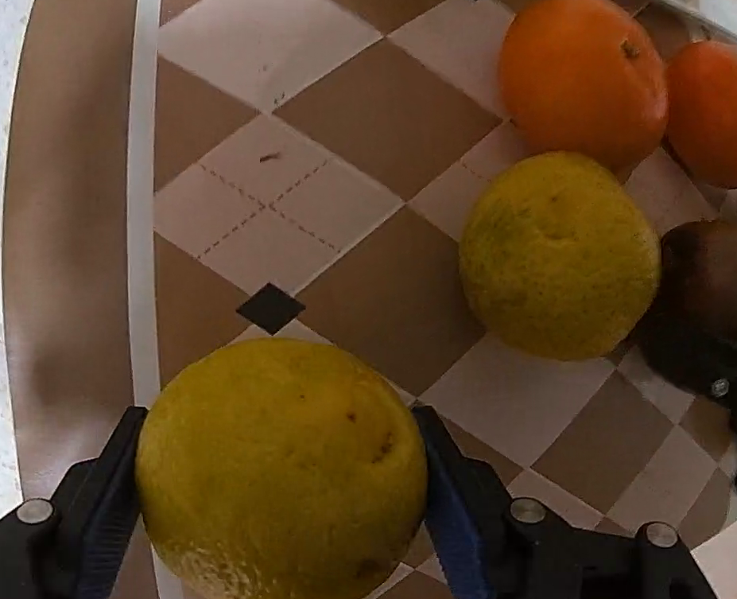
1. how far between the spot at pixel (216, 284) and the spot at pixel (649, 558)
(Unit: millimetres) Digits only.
126
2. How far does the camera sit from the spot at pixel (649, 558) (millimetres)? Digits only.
64
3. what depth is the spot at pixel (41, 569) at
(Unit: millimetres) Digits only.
54
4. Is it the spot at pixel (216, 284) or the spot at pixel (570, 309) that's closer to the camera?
spot at pixel (570, 309)
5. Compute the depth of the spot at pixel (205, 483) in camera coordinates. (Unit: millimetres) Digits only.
76
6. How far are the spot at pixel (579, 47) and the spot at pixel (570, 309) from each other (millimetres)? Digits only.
75
